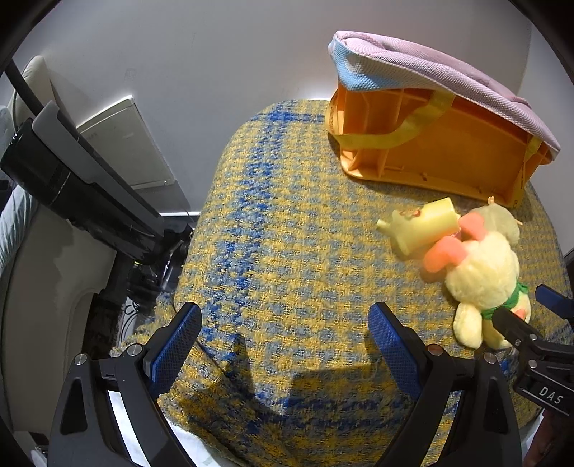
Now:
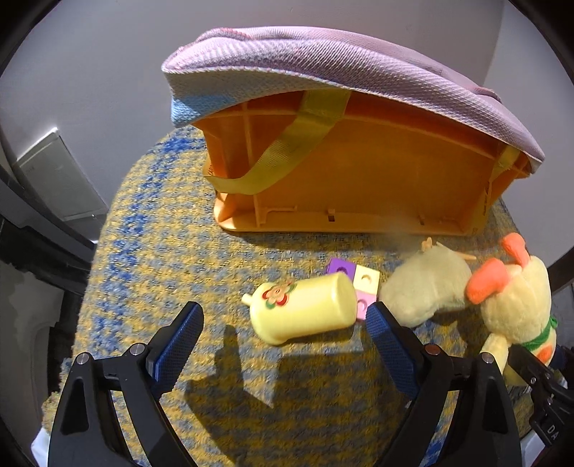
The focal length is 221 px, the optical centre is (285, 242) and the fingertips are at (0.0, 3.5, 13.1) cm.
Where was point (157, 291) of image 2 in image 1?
[299, 217]
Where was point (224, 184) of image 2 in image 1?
[359, 141]
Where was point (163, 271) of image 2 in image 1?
[302, 203]
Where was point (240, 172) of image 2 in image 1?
[384, 131]
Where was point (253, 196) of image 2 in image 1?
[386, 151]
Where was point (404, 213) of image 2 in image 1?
[470, 182]
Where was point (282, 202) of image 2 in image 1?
[394, 162]
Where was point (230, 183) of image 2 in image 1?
[371, 139]
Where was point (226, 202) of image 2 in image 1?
[357, 156]
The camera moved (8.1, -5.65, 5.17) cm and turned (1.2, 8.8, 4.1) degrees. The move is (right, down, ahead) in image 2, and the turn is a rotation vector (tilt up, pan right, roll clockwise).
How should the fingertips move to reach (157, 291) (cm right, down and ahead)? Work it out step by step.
In image 1: (299, 217)
Lens distortion: too large to triangulate
Depth ≈ 15.2 cm
Right of the camera ≈ -10.2 cm
Down from the camera ≈ 3.9 cm
Offset = (right, down, depth) - fingertips = (-10.2, 3.9, 15.2) - (0.0, 3.5, 13.1) = (-10.2, 0.4, 2.1) cm
Would closing now pinch that exact spot? no
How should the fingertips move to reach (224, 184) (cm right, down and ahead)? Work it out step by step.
In image 1: (359, 141)
Lens distortion: too large to triangulate
Depth ≈ 14.5 cm
Right of the camera ≈ -4.2 cm
Down from the camera ≈ -4.0 cm
Offset = (right, down, depth) - fingertips = (-4.2, -4.0, 14.5) - (0.0, 3.5, 13.1) = (-4.2, -7.5, 1.4) cm
Would closing now pinch that exact spot? no
